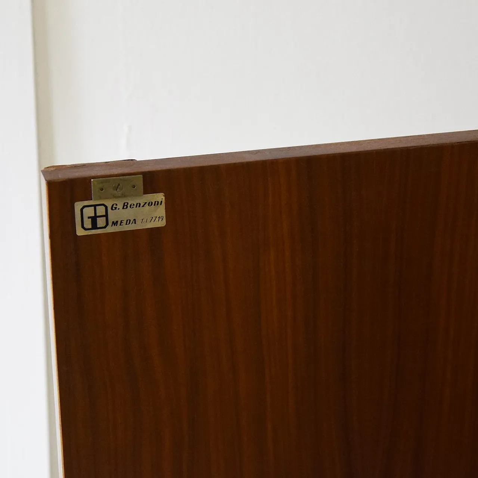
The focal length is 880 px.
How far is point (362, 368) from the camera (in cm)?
55.6
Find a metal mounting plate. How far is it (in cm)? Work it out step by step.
Pixel: (117, 187)
Opposite edges: (91, 190), (142, 184)
Span in the image = √((142 - 91)² + (190 - 184)²) = 51 px
True span ≈ 2.9 cm
Depth = focal length · true span / span in the image = 880 · 2.9 / 51 = 50.0 cm
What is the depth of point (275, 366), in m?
0.54
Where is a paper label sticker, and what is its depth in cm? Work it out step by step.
Pixel: (119, 214)
Opposite edges: (75, 219), (164, 209)
Span in the image = √((164 - 75)² + (219 - 209)²) = 90 px
True span ≈ 5.1 cm
Depth = focal length · true span / span in the image = 880 · 5.1 / 90 = 49.9 cm
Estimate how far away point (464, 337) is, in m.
0.57
